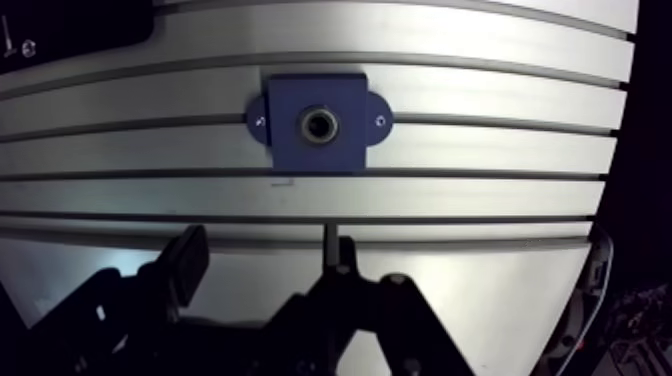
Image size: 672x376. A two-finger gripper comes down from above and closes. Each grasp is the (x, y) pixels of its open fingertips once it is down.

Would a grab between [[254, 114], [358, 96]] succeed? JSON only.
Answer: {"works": false, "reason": "finger_hits_object"}

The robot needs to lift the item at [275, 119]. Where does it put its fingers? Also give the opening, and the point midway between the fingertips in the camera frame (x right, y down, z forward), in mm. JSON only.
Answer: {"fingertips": [[265, 118], [376, 117]], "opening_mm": 90, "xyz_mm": [-9, -65, 304]}

